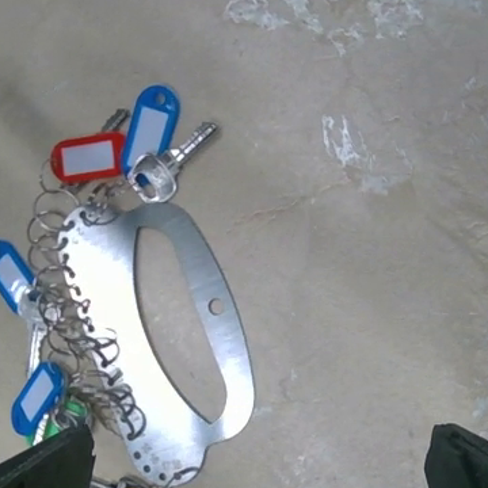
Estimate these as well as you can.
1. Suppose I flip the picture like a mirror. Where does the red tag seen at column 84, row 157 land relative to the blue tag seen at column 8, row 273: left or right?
Left
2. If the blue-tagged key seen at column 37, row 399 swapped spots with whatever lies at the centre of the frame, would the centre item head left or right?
Left
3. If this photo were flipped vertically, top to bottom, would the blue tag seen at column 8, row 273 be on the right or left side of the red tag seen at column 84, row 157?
Left
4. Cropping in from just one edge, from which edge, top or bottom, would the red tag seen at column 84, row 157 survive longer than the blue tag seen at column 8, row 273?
Bottom
